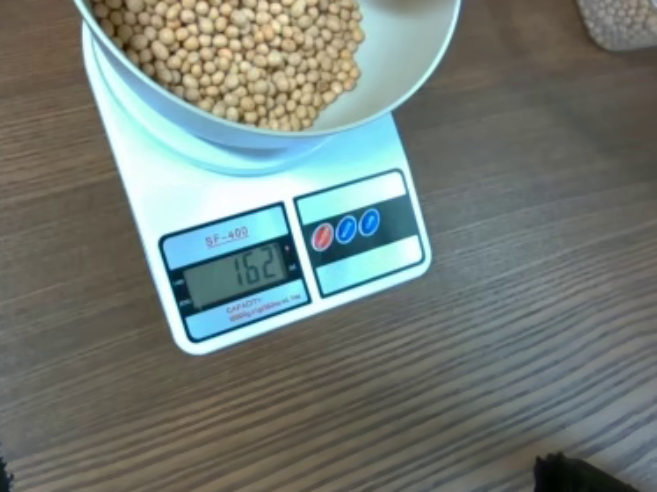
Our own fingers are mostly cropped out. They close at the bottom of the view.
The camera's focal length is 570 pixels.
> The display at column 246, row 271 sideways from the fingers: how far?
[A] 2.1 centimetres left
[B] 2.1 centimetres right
A
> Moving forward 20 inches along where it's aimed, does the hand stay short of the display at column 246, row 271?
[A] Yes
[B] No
B
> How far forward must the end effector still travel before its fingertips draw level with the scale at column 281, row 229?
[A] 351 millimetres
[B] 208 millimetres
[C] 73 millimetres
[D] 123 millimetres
B
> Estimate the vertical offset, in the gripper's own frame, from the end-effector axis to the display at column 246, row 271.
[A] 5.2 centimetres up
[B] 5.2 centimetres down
B
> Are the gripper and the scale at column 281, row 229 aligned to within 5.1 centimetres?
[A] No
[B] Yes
B
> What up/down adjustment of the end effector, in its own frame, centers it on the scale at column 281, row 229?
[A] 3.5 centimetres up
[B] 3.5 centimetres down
B
